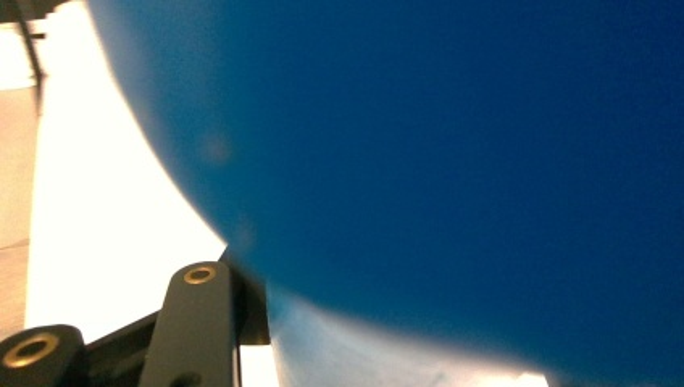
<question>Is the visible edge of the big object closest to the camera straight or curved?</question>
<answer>Its visible edge is curved.</answer>
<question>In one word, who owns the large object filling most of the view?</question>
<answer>Unknown</answer>
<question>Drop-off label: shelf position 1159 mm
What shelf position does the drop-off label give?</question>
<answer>1159 mm</answer>
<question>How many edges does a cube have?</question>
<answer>A cube has twelve edges.</answer>
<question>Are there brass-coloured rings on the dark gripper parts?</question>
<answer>Yes, there are.</answer>
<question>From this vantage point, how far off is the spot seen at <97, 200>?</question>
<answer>roughly 25.5 centimeters</answer>
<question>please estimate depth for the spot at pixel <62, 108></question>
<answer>roughly 32.2 centimeters</answer>
